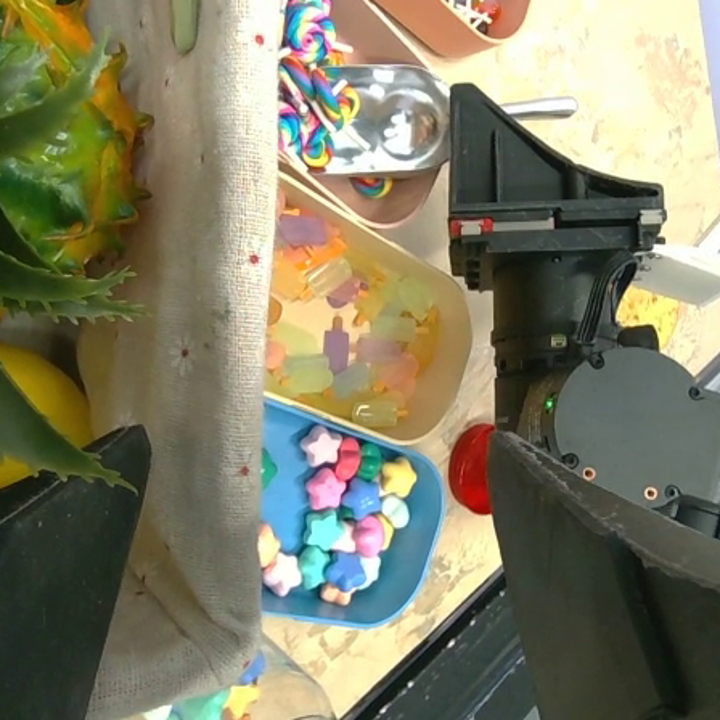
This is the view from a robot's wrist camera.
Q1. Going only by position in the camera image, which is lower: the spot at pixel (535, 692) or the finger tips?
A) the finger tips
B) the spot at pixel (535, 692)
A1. B)

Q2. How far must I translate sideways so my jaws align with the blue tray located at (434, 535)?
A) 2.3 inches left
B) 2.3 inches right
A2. B)

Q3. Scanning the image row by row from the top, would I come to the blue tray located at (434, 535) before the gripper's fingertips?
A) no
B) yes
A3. A)

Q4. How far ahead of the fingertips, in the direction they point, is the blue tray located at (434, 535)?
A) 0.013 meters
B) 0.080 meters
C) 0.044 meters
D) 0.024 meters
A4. B)

